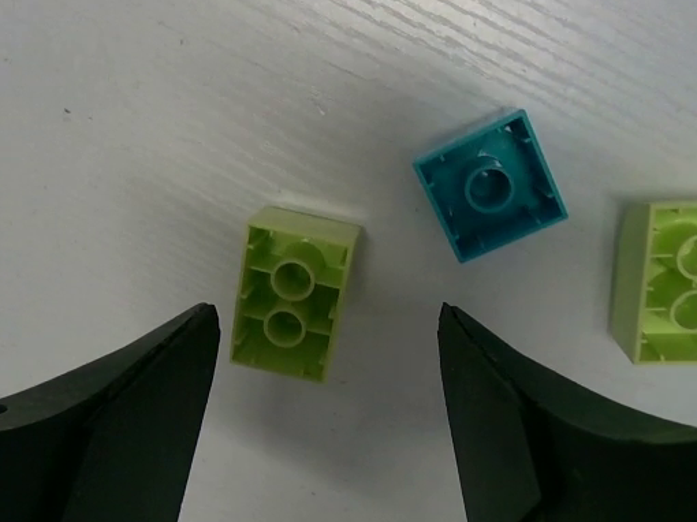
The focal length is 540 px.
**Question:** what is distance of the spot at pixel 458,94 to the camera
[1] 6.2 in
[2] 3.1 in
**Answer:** 1

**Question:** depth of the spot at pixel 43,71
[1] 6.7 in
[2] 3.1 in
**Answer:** 1

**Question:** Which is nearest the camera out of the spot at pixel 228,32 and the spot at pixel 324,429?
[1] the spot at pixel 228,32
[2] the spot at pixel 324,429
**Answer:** 1

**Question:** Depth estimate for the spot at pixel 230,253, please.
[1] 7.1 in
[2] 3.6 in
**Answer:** 1

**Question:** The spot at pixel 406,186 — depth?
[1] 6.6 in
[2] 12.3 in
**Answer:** 1

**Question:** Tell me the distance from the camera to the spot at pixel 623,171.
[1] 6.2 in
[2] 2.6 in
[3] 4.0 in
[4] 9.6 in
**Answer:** 1

